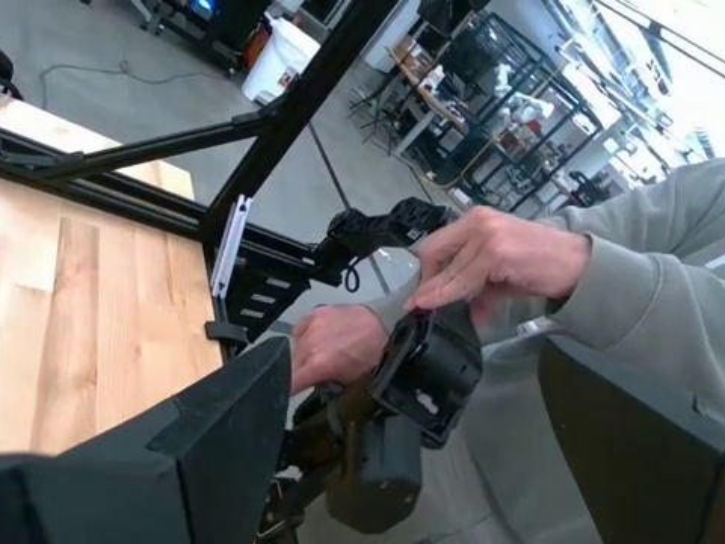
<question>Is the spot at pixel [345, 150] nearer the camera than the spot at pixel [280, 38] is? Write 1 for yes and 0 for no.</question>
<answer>0</answer>
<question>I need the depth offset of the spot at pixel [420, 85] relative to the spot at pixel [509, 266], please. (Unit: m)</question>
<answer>The spot at pixel [420, 85] is 4.5 m farther back.</answer>
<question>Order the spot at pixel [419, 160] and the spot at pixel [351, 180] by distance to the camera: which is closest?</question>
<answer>The spot at pixel [351, 180] is the nearer one.</answer>
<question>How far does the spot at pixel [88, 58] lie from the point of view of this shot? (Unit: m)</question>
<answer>Its depth is about 2.8 m.</answer>
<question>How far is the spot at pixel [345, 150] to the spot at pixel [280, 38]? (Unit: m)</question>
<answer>Around 1.1 m, point to point.</answer>
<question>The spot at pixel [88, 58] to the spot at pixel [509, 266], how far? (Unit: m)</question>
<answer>roughly 3.1 m</answer>
